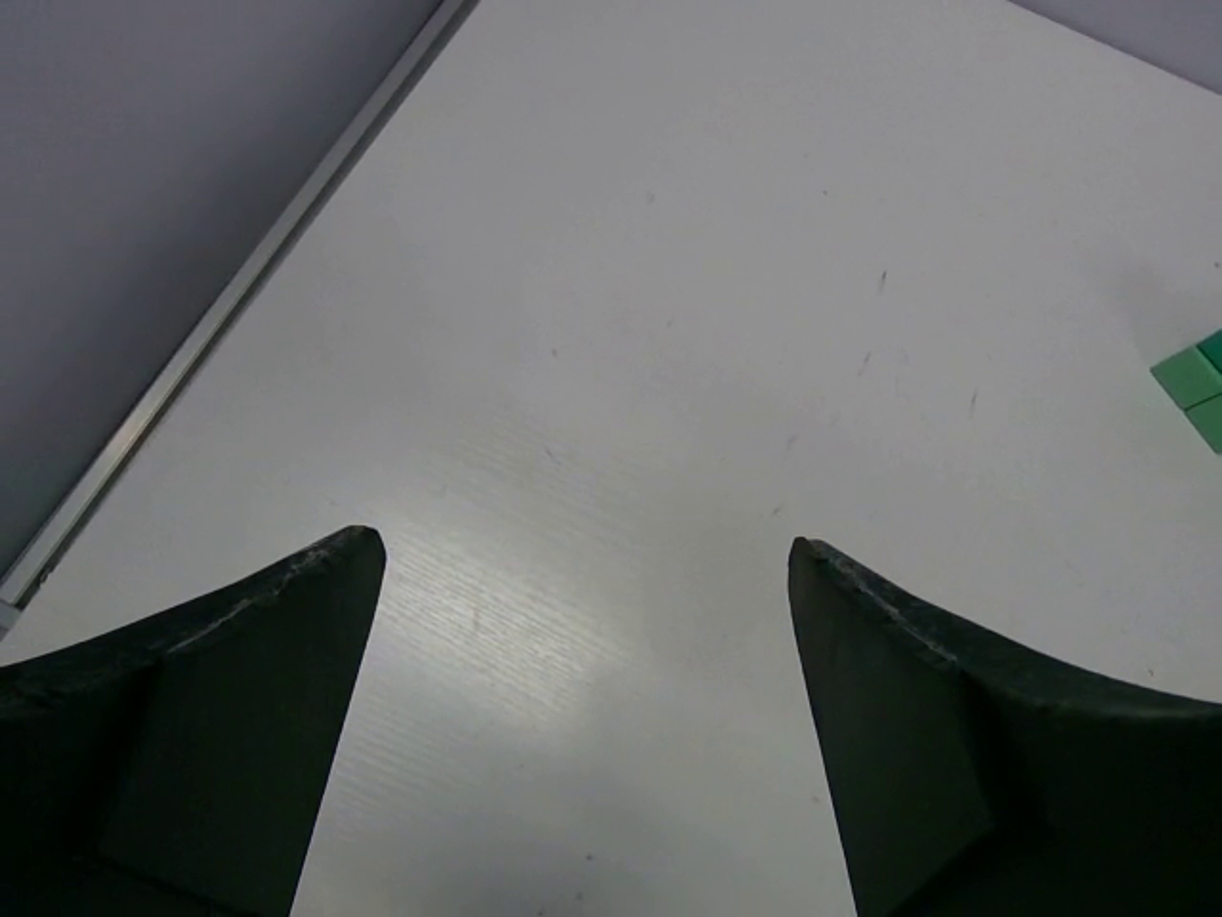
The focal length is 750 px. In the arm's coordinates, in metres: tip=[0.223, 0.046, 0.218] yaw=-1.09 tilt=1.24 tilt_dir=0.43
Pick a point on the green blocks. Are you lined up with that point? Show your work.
Green blocks: at (1198, 388)
Where the gripper would land if it went straight down: (538, 659)
Error right in the picture: about 0.360 m
Error up in the picture: about 0.149 m
Picture right, in the arm's axes = (cos(yaw), sin(yaw)) = (cos(-1.09), sin(-1.09)) = (0.462, -0.887)
Picture up, in the arm's axes = (-sin(yaw), cos(yaw)) = (0.887, 0.462)
Move = error right * picture right + error up * picture up = 0.360 * (0.462, -0.887) + 0.149 * (0.887, 0.462) = (0.298, -0.250) m
New position = tip + move = (0.223, 0.046) + (0.298, -0.250) = (0.521, -0.204) m
Distance to move = sqrt(0.298^2 + (-0.250)^2) = 0.389 m
Lined up (within 0.02 m)? 0.389 >= 0.02, so no
